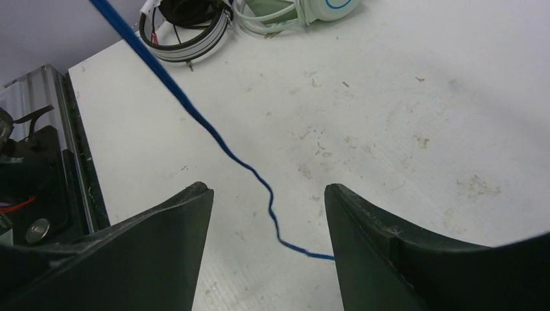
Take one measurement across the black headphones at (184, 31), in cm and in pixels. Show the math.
Real size ≈ 13.8 cm
Edges: (139, 31), (224, 31)
Size in the image = 224 − 139 = 85 px
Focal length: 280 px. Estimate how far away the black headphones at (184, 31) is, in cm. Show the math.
Depth = focal length × real size ÷ size in the image = 280 × 13.8 ÷ 85 = 45.5 cm
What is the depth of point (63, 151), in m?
0.412
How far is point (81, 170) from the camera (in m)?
0.397
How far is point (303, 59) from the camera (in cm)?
41.9
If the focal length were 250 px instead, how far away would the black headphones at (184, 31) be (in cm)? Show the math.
Depth = focal length × real size ÷ size in the image = 250 × 13.8 ÷ 85 = 40.6 cm
